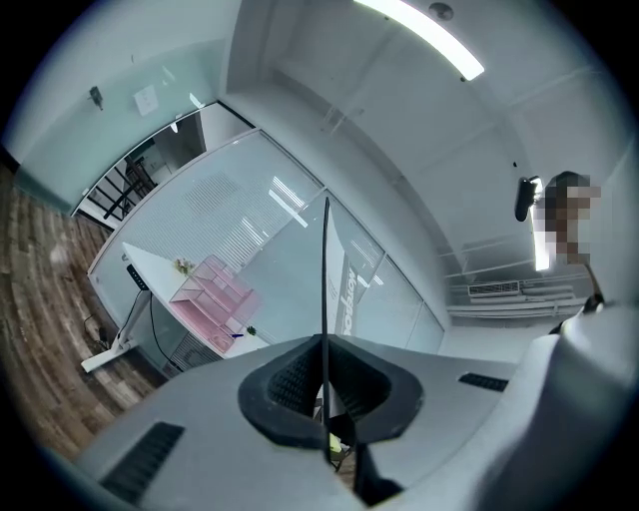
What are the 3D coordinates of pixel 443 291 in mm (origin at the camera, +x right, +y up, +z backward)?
(2259, -635, -2317)

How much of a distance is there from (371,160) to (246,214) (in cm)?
204.3

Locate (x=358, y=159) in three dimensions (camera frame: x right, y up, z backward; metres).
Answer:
(0.549, 1.461, -1.968)

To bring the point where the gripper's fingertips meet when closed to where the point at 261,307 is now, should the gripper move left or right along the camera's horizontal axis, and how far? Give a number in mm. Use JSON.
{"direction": "left", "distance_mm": 497}

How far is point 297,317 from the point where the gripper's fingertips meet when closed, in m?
1.239

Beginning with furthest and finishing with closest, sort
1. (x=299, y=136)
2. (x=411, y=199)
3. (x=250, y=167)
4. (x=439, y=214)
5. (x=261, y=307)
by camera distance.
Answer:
(x=411, y=199) → (x=439, y=214) → (x=299, y=136) → (x=250, y=167) → (x=261, y=307)

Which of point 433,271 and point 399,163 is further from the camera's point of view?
point 433,271

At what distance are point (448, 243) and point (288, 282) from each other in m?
2.585

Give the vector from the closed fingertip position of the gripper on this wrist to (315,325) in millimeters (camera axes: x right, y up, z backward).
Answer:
(-68, -560, -1176)

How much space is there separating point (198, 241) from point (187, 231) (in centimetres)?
13.7

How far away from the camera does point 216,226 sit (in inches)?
43.17

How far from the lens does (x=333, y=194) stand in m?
1.631

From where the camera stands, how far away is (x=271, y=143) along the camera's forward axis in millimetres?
1461

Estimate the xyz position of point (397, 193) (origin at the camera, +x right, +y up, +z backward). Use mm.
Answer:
(1231, 1049, -2186)

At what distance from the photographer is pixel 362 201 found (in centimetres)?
181.0

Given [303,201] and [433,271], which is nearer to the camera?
[303,201]

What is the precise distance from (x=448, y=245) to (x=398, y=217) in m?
1.210

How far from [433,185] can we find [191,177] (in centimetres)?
281.0

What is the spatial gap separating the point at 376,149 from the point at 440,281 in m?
2.493

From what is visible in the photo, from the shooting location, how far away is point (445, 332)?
85.74 inches

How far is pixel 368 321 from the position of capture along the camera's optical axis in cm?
152.9

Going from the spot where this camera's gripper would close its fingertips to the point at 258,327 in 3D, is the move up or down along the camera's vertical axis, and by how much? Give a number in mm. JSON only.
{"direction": "down", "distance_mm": 510}

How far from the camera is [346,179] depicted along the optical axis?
70.07 inches

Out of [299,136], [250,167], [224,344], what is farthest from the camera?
[299,136]

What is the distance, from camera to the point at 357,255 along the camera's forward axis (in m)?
1.630

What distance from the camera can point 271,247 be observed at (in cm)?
126.3

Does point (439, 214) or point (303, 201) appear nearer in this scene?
point (303, 201)
